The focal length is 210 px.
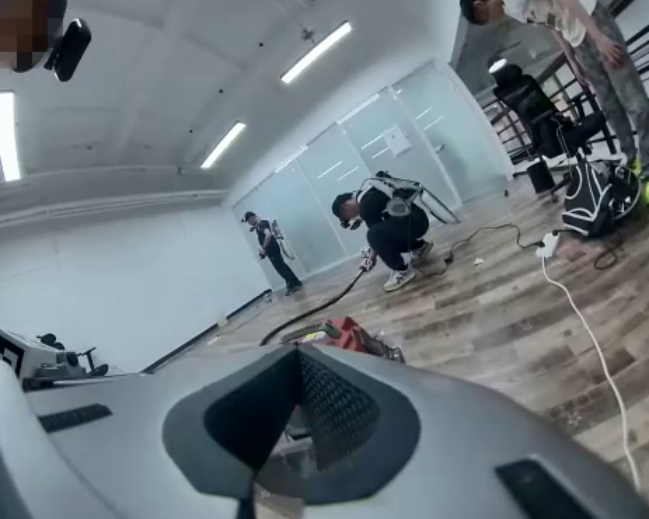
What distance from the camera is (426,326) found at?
3.449 ft

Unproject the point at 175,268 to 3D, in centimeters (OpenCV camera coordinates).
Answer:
(-297.4, 21.9, 365.0)

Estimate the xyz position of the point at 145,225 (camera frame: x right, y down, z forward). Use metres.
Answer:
(-3.571, -0.656, 3.322)

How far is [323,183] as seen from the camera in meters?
4.03

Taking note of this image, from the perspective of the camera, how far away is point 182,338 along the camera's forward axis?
333.1 cm

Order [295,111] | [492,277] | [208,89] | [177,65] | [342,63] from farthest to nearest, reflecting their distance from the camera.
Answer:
[295,111] > [342,63] > [208,89] > [177,65] > [492,277]

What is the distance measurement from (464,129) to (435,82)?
96.0 cm

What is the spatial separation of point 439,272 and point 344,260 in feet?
9.44

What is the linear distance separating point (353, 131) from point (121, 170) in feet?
13.64

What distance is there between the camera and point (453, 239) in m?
2.05

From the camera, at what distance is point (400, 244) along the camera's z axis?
5.408ft

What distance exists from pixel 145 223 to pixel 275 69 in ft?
13.04

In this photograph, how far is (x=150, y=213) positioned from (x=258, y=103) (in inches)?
129.68

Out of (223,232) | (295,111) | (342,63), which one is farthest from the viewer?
(223,232)

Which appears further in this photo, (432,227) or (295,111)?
(295,111)

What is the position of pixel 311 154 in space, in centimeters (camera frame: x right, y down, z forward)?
(-21.9, -208.3, 393.3)

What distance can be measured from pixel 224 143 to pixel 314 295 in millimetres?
3014

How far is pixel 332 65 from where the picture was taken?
3111mm

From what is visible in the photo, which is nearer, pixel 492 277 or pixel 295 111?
pixel 492 277

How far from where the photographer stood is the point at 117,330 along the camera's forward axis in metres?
2.41

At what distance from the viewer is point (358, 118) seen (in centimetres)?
341.1

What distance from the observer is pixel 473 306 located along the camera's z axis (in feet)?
3.17
